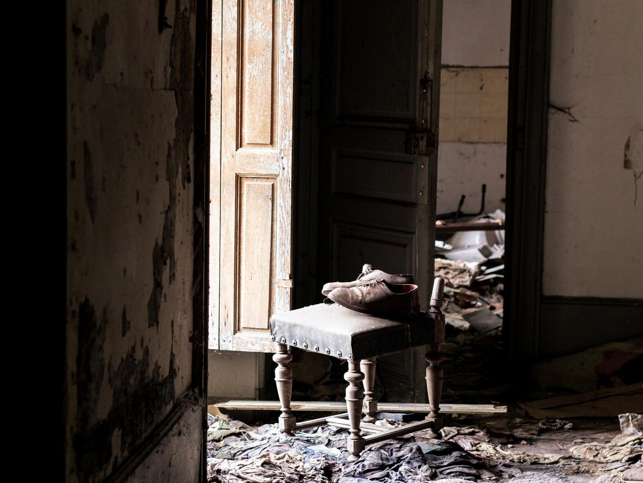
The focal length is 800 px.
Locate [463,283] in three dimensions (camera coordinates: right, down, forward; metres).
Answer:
(1.23, 0.37, 6.89)

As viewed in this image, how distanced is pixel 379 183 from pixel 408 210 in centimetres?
23

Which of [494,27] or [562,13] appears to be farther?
[494,27]

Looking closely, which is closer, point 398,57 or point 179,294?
point 179,294

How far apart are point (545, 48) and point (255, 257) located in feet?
6.51

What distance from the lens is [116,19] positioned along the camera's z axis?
1.88 meters

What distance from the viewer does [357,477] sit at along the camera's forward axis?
10.2ft

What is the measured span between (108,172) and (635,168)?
341cm

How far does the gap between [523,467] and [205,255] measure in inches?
64.3

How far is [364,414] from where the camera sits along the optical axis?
364 cm

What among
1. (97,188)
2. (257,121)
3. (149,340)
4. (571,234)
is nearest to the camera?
(97,188)

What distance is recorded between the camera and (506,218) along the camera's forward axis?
451 cm

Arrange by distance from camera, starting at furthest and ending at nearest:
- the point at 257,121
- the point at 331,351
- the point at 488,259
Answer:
the point at 488,259 → the point at 257,121 → the point at 331,351

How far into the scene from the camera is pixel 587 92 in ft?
14.5

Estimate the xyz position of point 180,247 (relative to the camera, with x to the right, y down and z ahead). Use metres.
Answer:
(-0.44, 0.02, 2.47)

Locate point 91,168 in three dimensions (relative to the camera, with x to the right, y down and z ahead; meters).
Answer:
(-0.50, -0.16, 1.75)

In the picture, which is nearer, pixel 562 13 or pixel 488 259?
pixel 562 13

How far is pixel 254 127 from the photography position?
150 inches

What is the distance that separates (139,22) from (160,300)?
771 millimetres

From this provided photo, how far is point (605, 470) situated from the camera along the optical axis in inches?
129

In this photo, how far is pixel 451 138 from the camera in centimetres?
874

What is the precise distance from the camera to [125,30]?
1.94 metres

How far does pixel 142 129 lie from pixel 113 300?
467 mm
